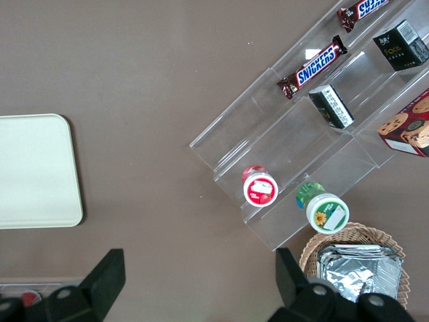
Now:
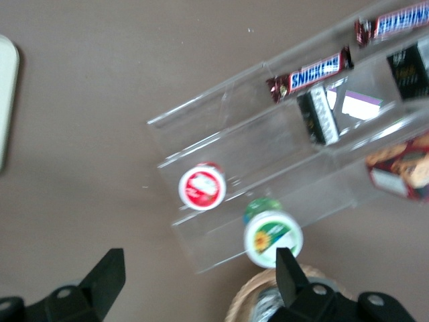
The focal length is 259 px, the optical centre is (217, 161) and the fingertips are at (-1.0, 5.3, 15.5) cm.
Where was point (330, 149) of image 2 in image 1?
[348, 131]
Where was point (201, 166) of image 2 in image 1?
[253, 173]
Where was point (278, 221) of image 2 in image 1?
[328, 201]
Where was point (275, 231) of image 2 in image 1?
[328, 208]
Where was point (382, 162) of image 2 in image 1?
[392, 131]
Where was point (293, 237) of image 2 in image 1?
[342, 208]
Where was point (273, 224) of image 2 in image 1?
[325, 204]
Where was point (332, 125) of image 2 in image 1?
[345, 111]
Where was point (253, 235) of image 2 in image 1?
[313, 216]
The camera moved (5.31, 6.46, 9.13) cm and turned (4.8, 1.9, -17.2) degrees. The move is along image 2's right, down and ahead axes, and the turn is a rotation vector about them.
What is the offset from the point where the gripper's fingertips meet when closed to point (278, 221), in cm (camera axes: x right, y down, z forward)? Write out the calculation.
In image 1: (328, 201)
Lens distortion: small
Without the rotation = (328, 201) rotated by (-4.8, -1.9, 17.2) degrees = (300, 253)
Shift in y = 253 − 221 = 32 px
Pixels from centre = 253 − 161 = 92 px
Depth = (focal length × move down − pixels from centre × move ahead) / shift = (259 × 6.46 − 92 × 9.13) / 32 = (1673.14 − 839.96) / 32 = 833.18 / 32 = 26.0 cm
Right of the camera = (x − centre x) × depth / focal length = (278 − 217) × 26.0 / 259 = 6.1 cm
Down from the camera = (y − centre y) × depth / focal length = (221 − 161) × 26.0 / 259 = 6.0 cm
From the fingertips = (right, down, depth) − fingertips = (6.1, 6.0, 26.0) − (-1.0, 5.3, 15.5) = (7.1, 0.7, 10.5) cm
Would closing now pinch that exact spot? no
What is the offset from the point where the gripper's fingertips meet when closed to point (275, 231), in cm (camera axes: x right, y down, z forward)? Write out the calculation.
In image 1: (328, 208)
Lens distortion: small
Without the rotation = (328, 208) rotated by (-4.8, -1.9, 17.2) degrees = (298, 260)
Shift in y = 260 − 231 = 29 px
Pixels from centre = 260 − 161 = 99 px
Depth = (focal length × move down − pixels from centre × move ahead) / shift = (259 × 6.46 − 99 × 9.13) / 29 = (1673.14 − 903.87) / 29 = 769.27 / 29 = 26.5 cm
Right of the camera = (x − centre x) × depth / focal length = (275 − 217) × 26.5 / 259 = 5.9 cm
Down from the camera = (y − centre y) × depth / focal length = (231 − 161) × 26.5 / 259 = 7.2 cm
From the fingertips = (right, down, depth) − fingertips = (5.9, 7.2, 26.5) − (-1.0, 5.3, 15.5) = (6.9, 1.9, 11.0) cm
Would closing now pinch that exact spot? no
